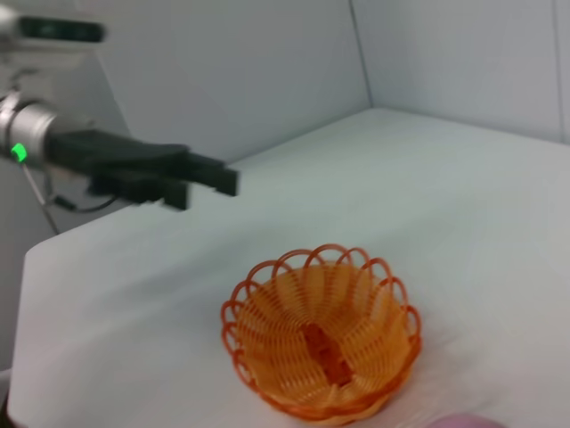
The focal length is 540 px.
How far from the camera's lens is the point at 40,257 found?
2.409 ft

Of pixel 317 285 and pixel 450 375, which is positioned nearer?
pixel 450 375

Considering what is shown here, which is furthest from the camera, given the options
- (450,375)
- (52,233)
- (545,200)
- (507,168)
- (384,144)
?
(52,233)

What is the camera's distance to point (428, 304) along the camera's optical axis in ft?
1.33

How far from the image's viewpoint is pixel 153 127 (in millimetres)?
825

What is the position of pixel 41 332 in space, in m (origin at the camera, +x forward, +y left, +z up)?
(0.541, 0.248, -0.116)

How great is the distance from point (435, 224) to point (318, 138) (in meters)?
0.39

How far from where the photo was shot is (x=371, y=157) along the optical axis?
71.7cm

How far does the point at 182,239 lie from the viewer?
25.62 inches

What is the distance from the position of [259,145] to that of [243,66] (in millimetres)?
128

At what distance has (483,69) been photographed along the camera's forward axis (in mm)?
659

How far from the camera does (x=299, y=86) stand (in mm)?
878

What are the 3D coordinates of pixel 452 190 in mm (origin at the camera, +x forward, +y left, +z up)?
(561, -168, 26)

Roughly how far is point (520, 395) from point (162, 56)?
2.193 ft

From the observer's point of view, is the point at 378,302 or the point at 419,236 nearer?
the point at 378,302

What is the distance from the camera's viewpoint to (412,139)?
73.2 centimetres

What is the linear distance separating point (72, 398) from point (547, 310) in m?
0.36

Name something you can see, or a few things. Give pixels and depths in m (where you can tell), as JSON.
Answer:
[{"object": "peach", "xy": [465, 421]}, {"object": "basket", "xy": [267, 341], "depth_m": 0.394}]
